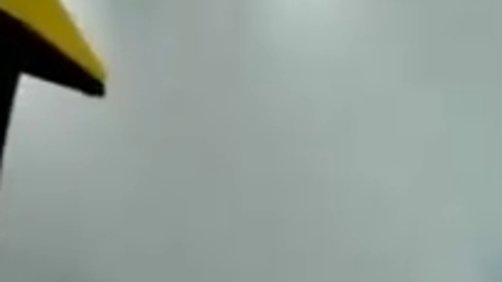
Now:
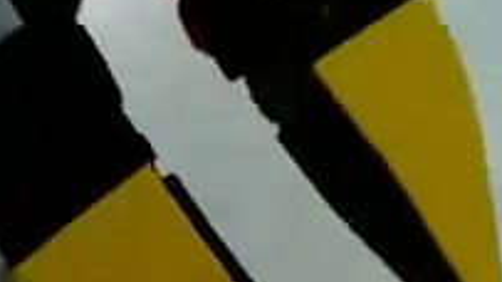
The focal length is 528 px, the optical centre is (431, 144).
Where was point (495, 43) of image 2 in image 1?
[398, 100]
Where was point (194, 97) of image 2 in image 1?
[119, 177]
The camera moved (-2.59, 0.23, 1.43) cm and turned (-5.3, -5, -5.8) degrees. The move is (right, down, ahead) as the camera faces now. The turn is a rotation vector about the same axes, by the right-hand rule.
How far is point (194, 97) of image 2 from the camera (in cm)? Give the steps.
Match in image 1: (119, 177)
Lens distortion: too large to triangulate
Depth ≈ 25.9 cm
